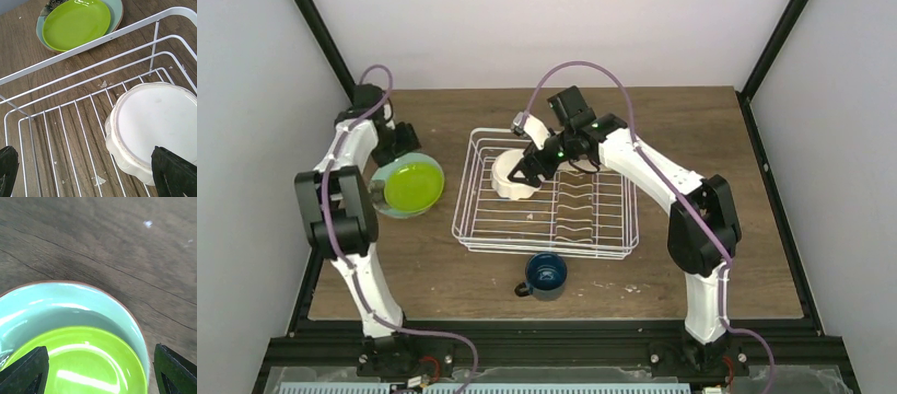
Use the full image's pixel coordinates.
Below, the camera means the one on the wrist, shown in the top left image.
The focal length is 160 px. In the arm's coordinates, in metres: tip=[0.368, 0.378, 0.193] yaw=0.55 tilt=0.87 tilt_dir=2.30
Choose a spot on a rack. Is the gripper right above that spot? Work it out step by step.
Rack: pixel (97, 179)
Where the gripper would land: (106, 164)
Offset right in the image ≈ -0.014 m
Offset up in the image ≈ -0.022 m
Image right, in the arm's axes = (cos(yaw), sin(yaw)) = (cos(0.55), sin(0.55)) = (0.853, 0.523)
Image up, in the arm's axes = (-sin(yaw), cos(yaw)) = (-0.523, 0.853)
Move = offset right × image right + offset up × image up = -0.014 × (0.853, 0.523) + (-0.022) × (-0.523, 0.853) = (0.000, -0.026) m
New position = tip + move = (0.368, 0.378) + (0.000, -0.026) = (0.368, 0.352) m
Length of the move = √(0.000² + (-0.026)²) = 0.026 m
Lined up (within 0.02 m)? 0.026 ≥ 0.02, so no
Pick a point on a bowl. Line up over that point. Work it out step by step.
Bowl: pixel (161, 123)
Where the gripper would land: (106, 164)
Offset right in the image ≈ 0.073 m
Offset up in the image ≈ 0.044 m
Image right, in the arm's axes = (cos(yaw), sin(yaw)) = (cos(0.55), sin(0.55)) = (0.853, 0.523)
Image up, in the arm's axes = (-sin(yaw), cos(yaw)) = (-0.523, 0.853)
Move = offset right × image right + offset up × image up = 0.073 × (0.853, 0.523) + 0.044 × (-0.523, 0.853) = (0.039, 0.076) m
New position = tip + move = (0.368, 0.378) + (0.039, 0.076) = (0.407, 0.454) m
Length of the move = √(0.039² + 0.076²) = 0.085 m
Lined up before the move (within 0.02 m)? 0.085 ≥ 0.02, so no
